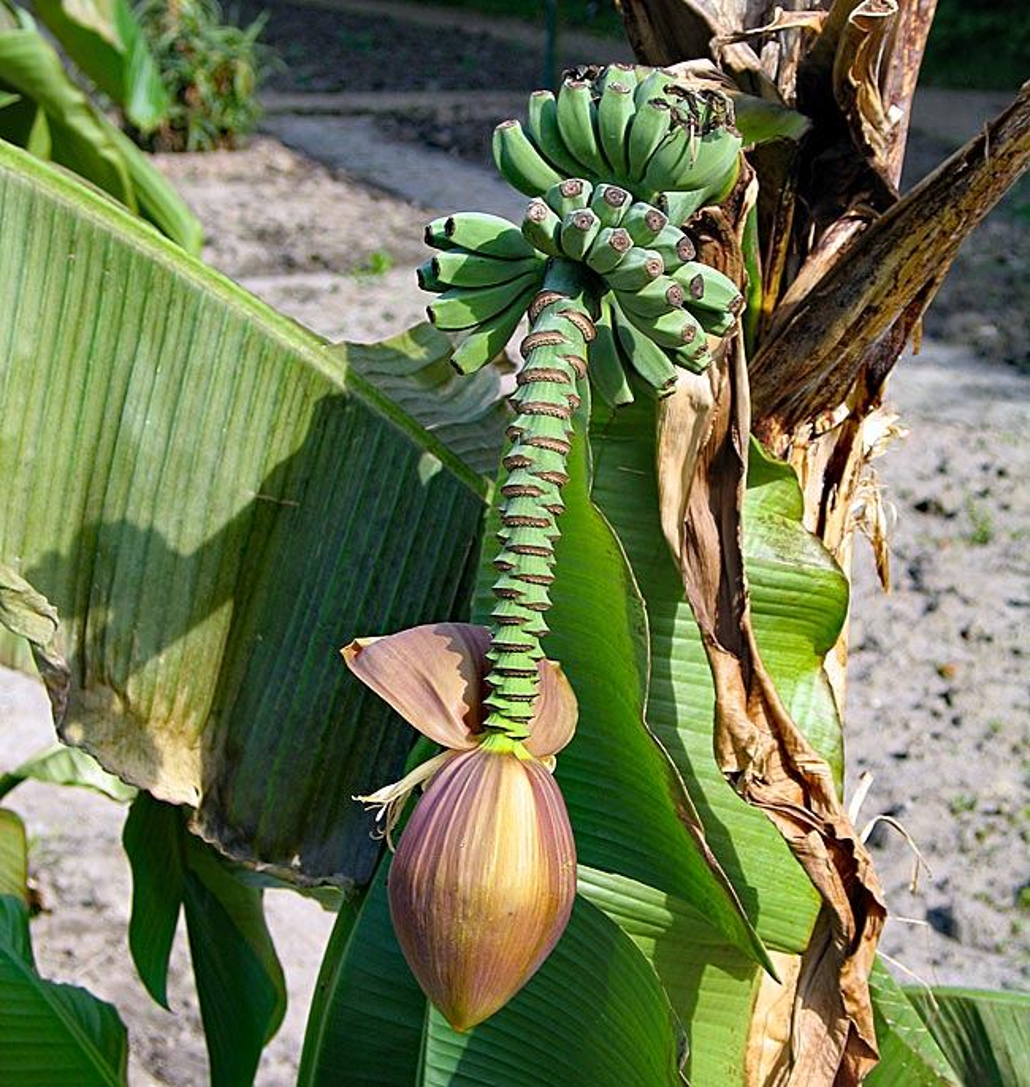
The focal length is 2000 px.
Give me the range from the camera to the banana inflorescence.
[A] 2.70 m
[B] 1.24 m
B
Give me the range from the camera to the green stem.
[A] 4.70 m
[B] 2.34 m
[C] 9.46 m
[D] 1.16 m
D
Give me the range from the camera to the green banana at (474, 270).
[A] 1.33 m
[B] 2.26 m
A
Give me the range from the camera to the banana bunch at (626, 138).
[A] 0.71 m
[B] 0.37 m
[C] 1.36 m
C
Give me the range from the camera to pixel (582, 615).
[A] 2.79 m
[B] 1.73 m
B
